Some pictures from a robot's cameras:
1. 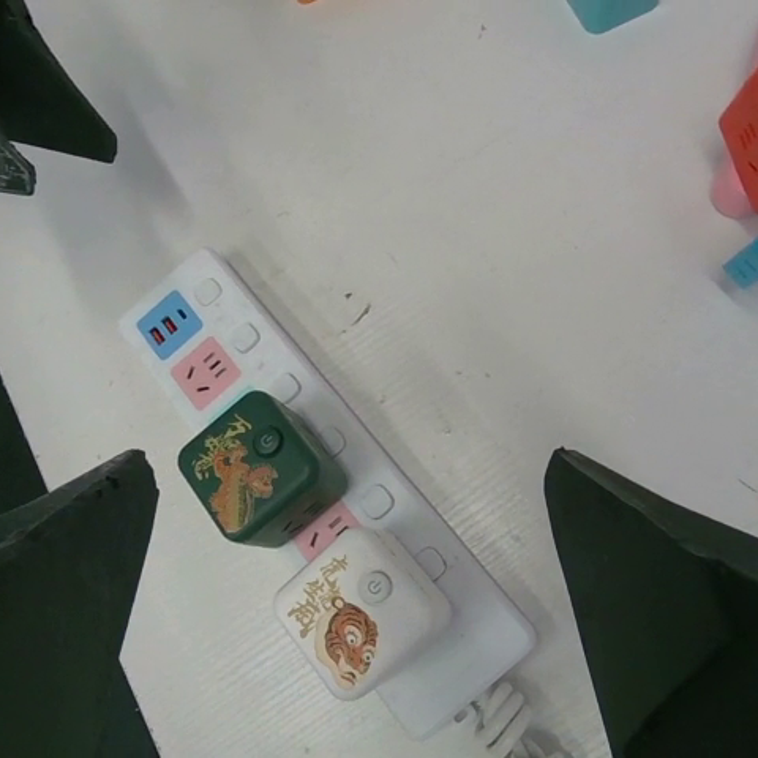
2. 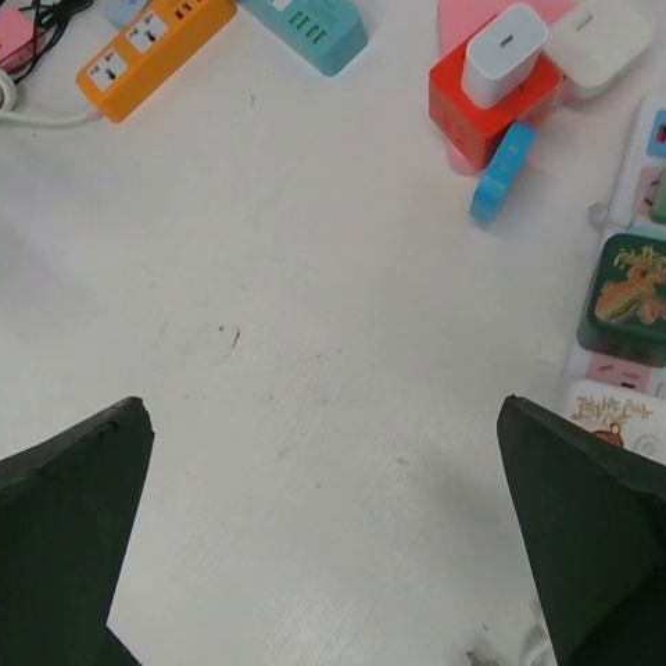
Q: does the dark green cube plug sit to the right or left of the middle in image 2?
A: right
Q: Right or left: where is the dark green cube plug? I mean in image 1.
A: left
